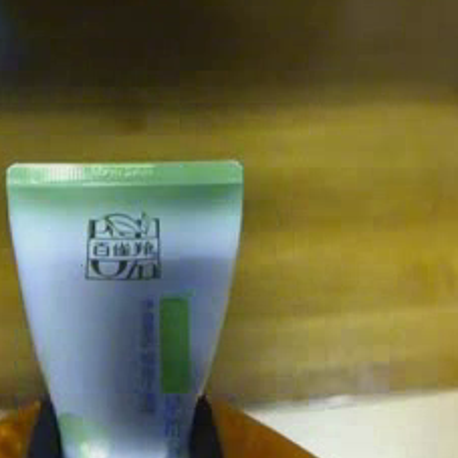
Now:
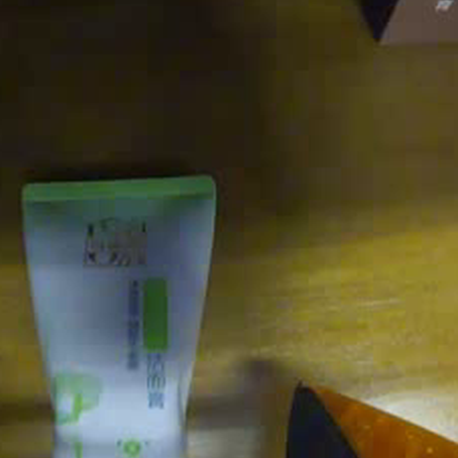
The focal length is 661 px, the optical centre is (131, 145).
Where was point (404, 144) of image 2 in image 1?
[368, 43]
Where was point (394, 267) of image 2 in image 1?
[357, 131]
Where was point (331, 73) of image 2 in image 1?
out of view
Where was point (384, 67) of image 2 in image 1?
out of view
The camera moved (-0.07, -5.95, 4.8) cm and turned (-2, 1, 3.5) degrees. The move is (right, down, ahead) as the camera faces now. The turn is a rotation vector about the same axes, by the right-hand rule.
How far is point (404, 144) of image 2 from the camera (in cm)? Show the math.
Same point in image 1: (368, 43)
Lens distortion: too large to triangulate
Depth ~ 19.7 cm
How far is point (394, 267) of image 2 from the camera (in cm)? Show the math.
Same point in image 1: (357, 131)
Lens distortion: too large to triangulate
Depth ~ 18.0 cm
